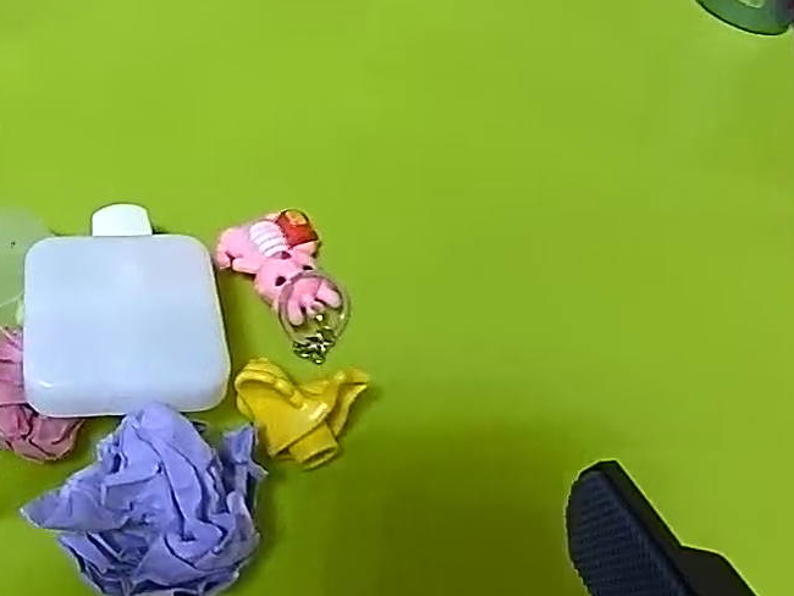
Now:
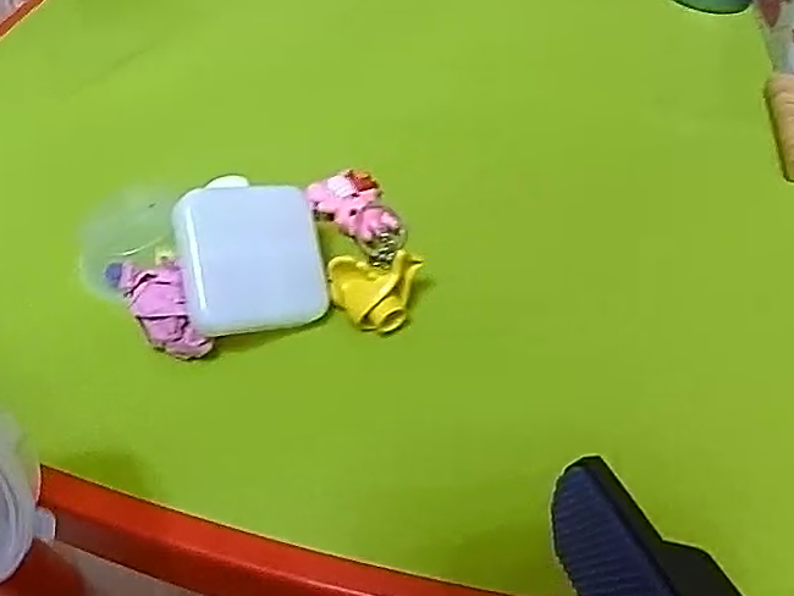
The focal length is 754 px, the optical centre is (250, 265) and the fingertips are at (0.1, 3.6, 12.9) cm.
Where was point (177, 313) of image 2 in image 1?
[20, 401]
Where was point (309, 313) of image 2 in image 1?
[207, 399]
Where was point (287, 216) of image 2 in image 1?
[183, 294]
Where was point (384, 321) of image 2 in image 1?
[309, 458]
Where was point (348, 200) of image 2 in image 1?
[275, 262]
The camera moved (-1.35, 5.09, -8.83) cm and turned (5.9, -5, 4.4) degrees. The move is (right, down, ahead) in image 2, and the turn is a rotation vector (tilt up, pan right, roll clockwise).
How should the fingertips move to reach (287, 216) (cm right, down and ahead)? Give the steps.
Match in image 1: (183, 294)
Lens distortion: small
With the camera's turn undone = (183, 294) rotated by (-5.9, 5, -4.4) degrees = (254, 375)
Shift in y = 375 - 216 = 159 px
Pixels from centre = 375 - 265 = 110 px
Depth = (focal length · move down - pixels from centre · move ahead) / shift = (754 · 5.09 - 110 · (-8.83)) / 159 = (3837.86 - (-971.3)) / 159 = 4809.16 / 159 = 30.2 cm
Right of the camera = (x - centre x) · depth / focal length = (287 - 250) · 30.2 / 754 = 1.5 cm
Down from the camera = (y - centre y) · depth / focal length = (216 - 265) · 30.2 / 754 = -2.0 cm
From the fingertips = (right, down, depth) - fingertips = (1.5, -2.0, 30.2) - (0.1, 3.6, 12.9) = (1.4, -5.6, 17.3) cm
If I closed now, would that point be between the fingertips? no
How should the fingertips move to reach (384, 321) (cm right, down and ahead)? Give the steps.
Match in image 1: (309, 458)
Lens distortion: small
With the camera's turn undone = (309, 458) rotated by (-5.9, 5, -4.4) degrees = (397, 538)
Shift in y = 538 - 321 = 217 px
Pixels from centre = 538 - 265 = 273 px
Depth = (focal length · move down - pixels from centre · move ahead) / shift = (754 · 5.09 - 273 · (-8.83)) / 217 = (3837.86 - (-2410.59)) / 217 = 6248.45 / 217 = 28.8 cm
Right of the camera = (x - centre x) · depth / focal length = (384 - 250) · 28.8 / 754 = 5.1 cm
Down from the camera = (y - centre y) · depth / focal length = (321 - 265) · 28.8 / 754 = 2.1 cm
From the fingertips = (right, down, depth) - fingertips = (5.1, 2.1, 28.8) - (0.1, 3.6, 12.9) = (5.0, -1.5, 15.9) cm
If I closed now, would that point be between the fingertips? no
